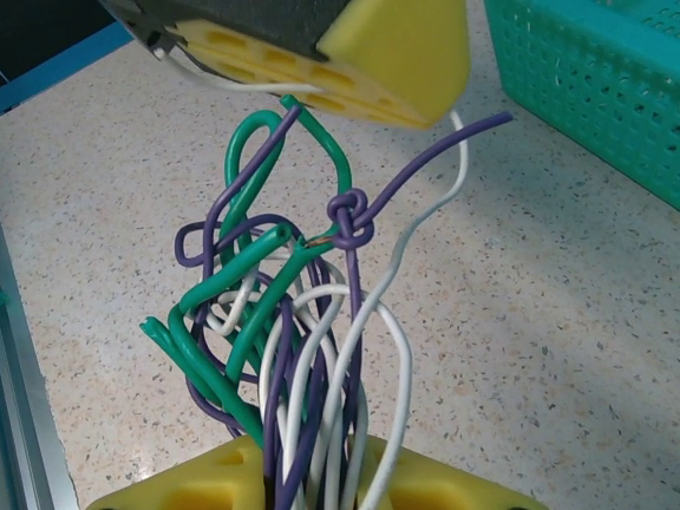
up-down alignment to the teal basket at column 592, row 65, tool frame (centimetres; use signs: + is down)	-7.1
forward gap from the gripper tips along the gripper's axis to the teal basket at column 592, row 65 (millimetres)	195
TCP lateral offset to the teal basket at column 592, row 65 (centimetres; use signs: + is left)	-14.6
